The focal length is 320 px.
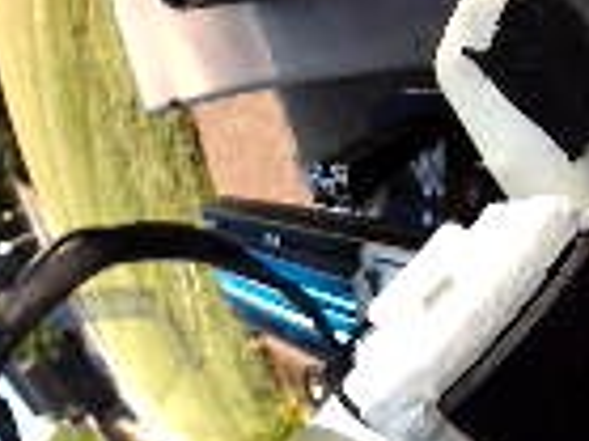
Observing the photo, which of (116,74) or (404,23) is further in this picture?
(116,74)

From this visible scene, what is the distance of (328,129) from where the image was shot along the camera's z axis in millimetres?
1068

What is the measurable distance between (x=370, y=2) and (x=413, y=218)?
417 mm

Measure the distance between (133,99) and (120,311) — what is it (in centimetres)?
140.3

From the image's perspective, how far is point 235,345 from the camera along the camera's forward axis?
2330 millimetres

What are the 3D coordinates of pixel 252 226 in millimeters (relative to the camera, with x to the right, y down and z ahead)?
(-47, 7, 357)

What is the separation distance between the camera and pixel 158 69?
2.139ft

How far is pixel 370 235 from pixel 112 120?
2.529 metres

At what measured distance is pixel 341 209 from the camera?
1.049 ft

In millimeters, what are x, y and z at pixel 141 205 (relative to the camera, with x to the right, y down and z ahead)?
(-1239, -123, 2445)

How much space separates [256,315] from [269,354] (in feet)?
6.001

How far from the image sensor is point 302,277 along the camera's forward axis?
330 mm

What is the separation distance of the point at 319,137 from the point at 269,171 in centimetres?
33.2

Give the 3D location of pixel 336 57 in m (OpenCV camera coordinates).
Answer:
(0.059, -0.217, 0.401)

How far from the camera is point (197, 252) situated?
0.211m

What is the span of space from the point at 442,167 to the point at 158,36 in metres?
0.631

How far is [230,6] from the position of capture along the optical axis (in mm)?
455

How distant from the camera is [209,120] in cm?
146.0

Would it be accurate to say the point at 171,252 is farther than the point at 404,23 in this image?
No

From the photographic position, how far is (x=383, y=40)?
0.352 m

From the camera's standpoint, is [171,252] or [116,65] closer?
[171,252]

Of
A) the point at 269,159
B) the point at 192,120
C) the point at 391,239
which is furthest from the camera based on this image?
the point at 192,120

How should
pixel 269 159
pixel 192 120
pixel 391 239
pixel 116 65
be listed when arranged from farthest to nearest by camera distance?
pixel 116 65 → pixel 192 120 → pixel 269 159 → pixel 391 239
